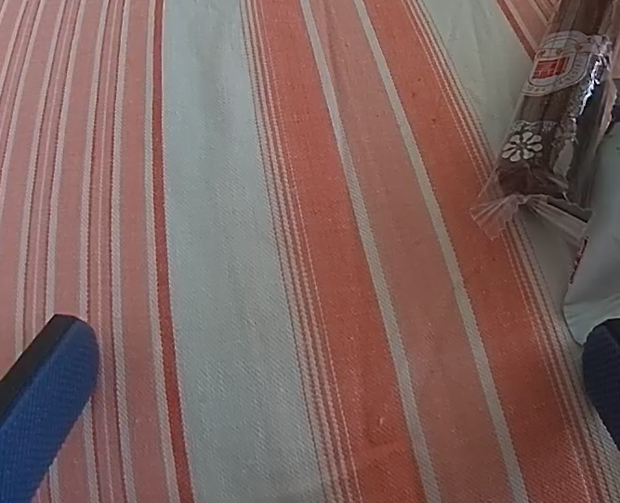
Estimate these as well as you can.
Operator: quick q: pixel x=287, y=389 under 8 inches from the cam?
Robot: Yes
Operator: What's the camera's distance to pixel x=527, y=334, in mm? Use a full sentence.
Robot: Pixel x=527, y=334 lies at roughly 115 millimeters from the camera.
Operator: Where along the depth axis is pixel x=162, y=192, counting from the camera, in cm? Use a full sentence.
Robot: Seen from the camera, pixel x=162, y=192 lies at a depth of 13 centimeters.
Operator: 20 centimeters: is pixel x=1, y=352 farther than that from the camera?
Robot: No
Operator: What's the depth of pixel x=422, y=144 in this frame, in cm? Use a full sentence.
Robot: Measured from the camera, pixel x=422, y=144 is 14 centimeters away.
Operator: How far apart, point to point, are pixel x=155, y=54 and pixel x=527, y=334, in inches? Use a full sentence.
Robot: The straight-line distance between pixel x=155, y=54 and pixel x=527, y=334 is 5 inches.
